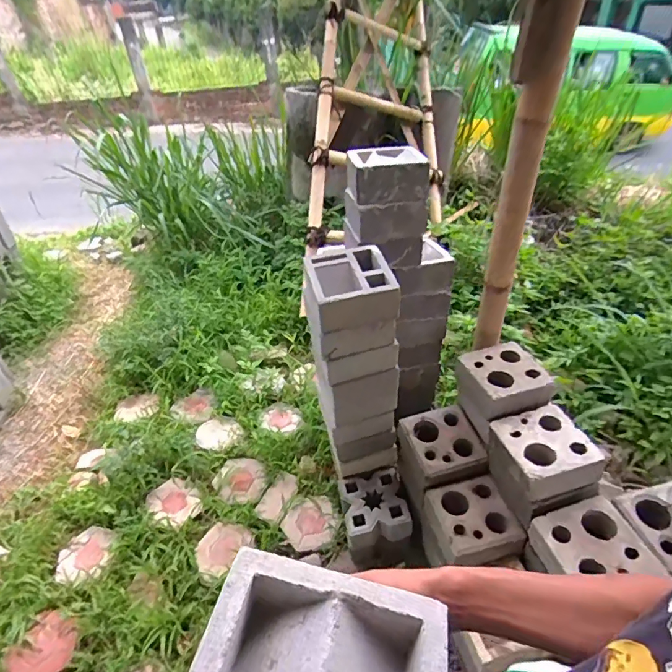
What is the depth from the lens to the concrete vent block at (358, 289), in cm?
116.1
